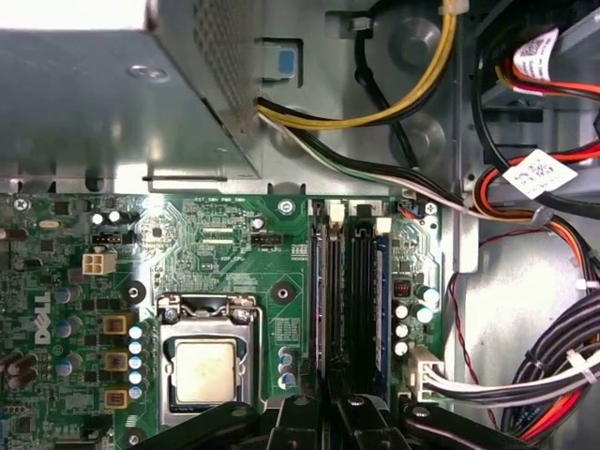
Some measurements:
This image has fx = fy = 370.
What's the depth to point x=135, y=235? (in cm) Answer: 18.7 centimetres
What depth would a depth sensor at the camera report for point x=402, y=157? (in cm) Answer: 19.9 centimetres
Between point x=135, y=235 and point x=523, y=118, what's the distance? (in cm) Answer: 21.0 centimetres
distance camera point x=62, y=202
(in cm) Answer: 18.6 centimetres
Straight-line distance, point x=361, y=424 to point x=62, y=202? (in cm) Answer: 17.6 centimetres
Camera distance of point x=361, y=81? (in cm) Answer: 19.8 centimetres
